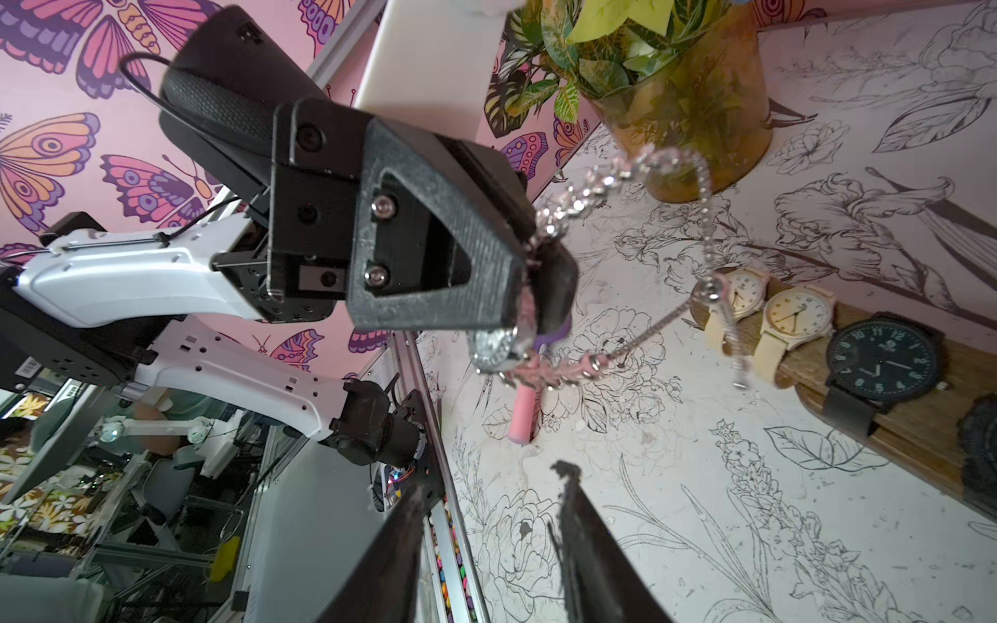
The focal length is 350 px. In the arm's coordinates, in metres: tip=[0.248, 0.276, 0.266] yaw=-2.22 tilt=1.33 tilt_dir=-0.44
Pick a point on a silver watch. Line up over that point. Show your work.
Silver watch: at (494, 346)
Where the gripper would land: (741, 612)
Offset right in the image ≈ 0.025 m, ignoring height (the point only appears left of the landing spot because of the viewpoint)
Offset up in the image ≈ 0.022 m
Image right, in the arm's axes = (cos(yaw), sin(yaw)) = (cos(-2.22), sin(-2.22)) = (-0.605, -0.797)
Image up, in the arm's axes = (-sin(yaw), cos(yaw)) = (0.797, -0.605)
Move = offset right × image right + offset up × image up = 0.025 × (-0.605, -0.797) + 0.022 × (0.797, -0.605) = (0.002, -0.033) m
New position = tip + move = (0.248, 0.276) + (0.002, -0.033) = (0.250, 0.243) m
Length of the move = √(0.002² + (-0.033)²) = 0.033 m
Lined up before the move (within 0.02 m)? 0.033 ≥ 0.02, so no
